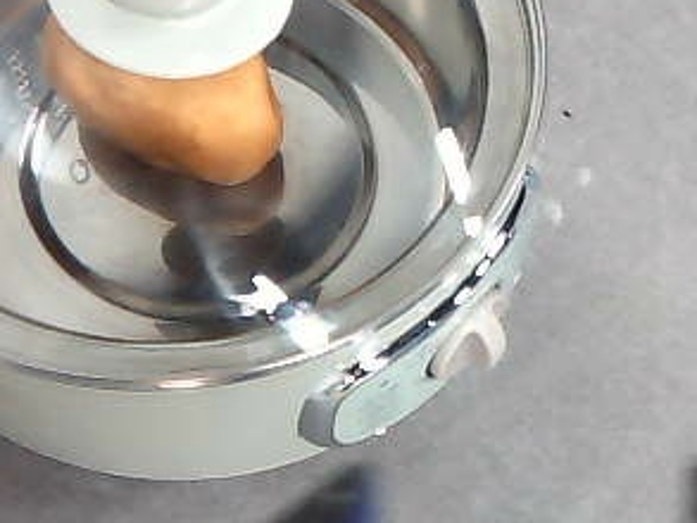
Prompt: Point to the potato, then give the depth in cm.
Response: (184, 115), 37.7 centimetres

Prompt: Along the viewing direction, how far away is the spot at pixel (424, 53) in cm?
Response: 43.6 centimetres

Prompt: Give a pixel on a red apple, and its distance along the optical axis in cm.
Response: Not in this picture

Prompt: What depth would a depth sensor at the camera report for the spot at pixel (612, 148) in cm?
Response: 50.9 centimetres

